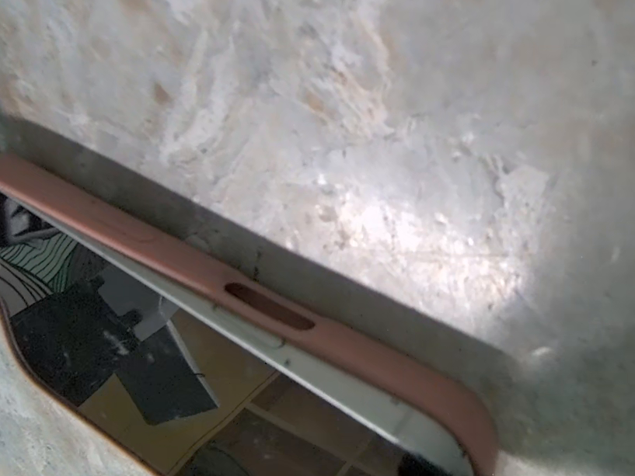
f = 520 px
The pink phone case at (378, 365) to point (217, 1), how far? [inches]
That's roughly 2.7in.
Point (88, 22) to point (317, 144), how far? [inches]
That's roughly 2.4in.
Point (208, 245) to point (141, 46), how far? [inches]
That's roughly 1.7in.
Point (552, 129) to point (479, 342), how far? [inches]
That's roughly 1.6in.
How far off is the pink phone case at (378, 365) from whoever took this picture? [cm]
Approximately 10.2cm.
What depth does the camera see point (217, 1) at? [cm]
Estimated at 10.0cm.
